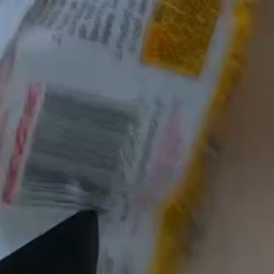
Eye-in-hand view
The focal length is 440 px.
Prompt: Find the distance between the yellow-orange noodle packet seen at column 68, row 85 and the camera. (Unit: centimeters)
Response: roughly 9.7 centimeters

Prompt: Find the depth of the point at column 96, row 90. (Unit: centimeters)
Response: roughly 9.6 centimeters

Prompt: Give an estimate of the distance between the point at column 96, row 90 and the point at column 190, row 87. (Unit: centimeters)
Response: roughly 2.0 centimeters

